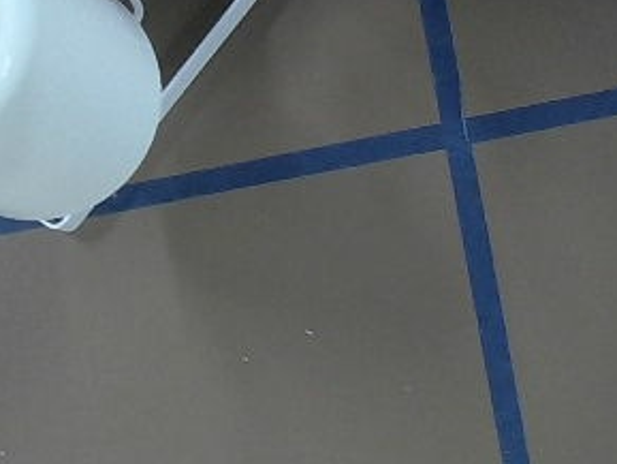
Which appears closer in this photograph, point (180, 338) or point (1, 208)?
point (1, 208)

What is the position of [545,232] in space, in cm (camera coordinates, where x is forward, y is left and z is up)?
(37.0, -8.9, 0.0)

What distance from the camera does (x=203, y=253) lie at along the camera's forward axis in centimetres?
38.5

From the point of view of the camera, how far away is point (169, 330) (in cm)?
38.3

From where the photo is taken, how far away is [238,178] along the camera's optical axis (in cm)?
38.6

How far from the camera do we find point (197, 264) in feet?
1.261

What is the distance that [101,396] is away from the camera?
1.260 feet

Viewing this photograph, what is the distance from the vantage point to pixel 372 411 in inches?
14.62

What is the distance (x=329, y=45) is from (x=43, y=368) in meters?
0.167

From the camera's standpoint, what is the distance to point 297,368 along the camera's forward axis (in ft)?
1.234

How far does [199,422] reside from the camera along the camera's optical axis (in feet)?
1.242

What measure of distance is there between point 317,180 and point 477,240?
0.213 feet

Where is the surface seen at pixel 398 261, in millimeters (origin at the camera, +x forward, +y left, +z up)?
(375, -34, -11)

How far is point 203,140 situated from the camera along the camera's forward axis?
1.275 feet

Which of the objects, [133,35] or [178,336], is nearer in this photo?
[133,35]

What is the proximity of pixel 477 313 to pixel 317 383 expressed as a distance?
6.6 centimetres

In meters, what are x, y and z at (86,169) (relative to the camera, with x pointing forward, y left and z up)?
(0.281, 0.062, 0.017)

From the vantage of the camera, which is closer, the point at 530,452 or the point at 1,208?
the point at 1,208

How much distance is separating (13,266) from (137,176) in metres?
0.060

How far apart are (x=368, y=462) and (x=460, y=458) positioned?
3.5 cm

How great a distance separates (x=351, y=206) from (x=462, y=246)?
45 mm
